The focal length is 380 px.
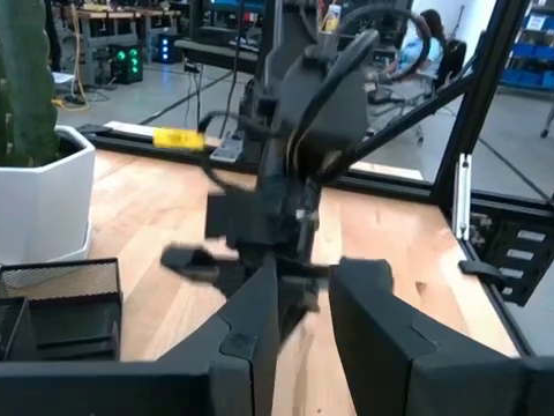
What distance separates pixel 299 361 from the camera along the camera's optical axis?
1.154 feet

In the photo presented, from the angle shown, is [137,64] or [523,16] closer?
[523,16]

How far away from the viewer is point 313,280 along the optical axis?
0.892 feet

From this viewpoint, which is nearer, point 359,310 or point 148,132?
point 359,310

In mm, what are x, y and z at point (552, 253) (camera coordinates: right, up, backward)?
(512, -85, -702)

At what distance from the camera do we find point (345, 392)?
328mm

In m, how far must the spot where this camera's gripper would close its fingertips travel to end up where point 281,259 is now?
0.16

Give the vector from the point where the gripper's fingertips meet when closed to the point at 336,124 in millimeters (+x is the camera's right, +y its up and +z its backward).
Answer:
(30, 73, -127)

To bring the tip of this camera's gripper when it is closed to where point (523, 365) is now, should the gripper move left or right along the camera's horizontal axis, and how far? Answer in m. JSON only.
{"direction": "right", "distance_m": 0.017}

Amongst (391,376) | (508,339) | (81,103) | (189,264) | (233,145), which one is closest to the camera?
(391,376)

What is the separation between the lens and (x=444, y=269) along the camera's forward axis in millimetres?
521

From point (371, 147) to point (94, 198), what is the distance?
469 mm

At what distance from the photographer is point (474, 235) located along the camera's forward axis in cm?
72.5

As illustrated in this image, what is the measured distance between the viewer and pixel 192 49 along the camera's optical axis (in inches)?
51.45

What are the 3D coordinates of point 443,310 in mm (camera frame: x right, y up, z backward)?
(198, -121, -446)

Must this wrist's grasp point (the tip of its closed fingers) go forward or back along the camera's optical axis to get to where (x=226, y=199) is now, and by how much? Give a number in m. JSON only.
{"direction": "forward", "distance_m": 0.136}

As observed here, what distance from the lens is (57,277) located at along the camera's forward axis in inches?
13.88

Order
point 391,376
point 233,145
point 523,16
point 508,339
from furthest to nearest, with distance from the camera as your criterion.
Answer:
point 233,145, point 523,16, point 508,339, point 391,376

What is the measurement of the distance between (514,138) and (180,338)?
5171 mm

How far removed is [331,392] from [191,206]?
1.179 feet

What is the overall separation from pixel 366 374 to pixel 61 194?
14.67 inches

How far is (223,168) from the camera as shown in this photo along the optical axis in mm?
724

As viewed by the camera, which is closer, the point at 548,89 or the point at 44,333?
the point at 44,333

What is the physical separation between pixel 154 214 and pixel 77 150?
0.547ft

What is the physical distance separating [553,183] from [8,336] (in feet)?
13.14

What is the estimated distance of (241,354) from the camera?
5.9 cm

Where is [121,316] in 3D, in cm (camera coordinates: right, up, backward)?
(-15.6, -10.8, -36.8)
